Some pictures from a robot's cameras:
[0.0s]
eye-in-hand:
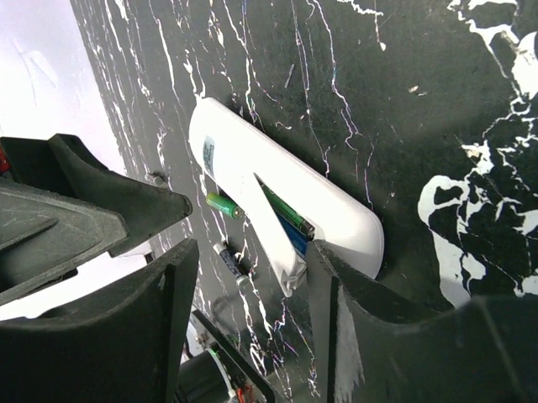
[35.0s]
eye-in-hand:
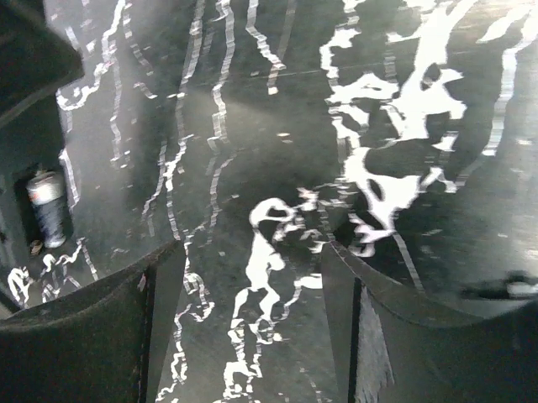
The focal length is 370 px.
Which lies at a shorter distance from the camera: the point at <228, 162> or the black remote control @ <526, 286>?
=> the black remote control @ <526, 286>
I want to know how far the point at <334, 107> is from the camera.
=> 13.6 cm
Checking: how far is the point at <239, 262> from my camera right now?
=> 18.2 cm
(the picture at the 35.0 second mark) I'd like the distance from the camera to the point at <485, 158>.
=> 11.8 cm
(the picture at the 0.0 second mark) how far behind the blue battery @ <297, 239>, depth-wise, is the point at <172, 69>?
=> 12.3 cm
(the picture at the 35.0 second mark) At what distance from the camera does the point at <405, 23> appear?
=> 11.7 cm
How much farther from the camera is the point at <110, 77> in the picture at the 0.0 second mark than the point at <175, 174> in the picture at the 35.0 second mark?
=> 28.6 cm
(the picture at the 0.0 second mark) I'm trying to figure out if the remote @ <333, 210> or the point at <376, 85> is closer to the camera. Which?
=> the point at <376, 85>
